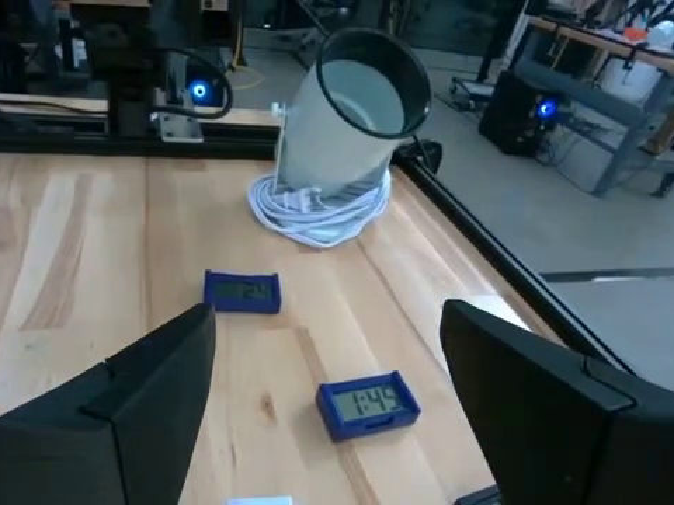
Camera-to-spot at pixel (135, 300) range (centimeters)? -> 34.8
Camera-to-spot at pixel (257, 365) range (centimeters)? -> 32.6
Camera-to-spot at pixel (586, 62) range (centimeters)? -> 341.8
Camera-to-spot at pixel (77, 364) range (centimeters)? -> 29.1
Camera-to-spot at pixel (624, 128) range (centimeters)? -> 313.4
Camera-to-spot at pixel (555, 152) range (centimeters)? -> 341.9
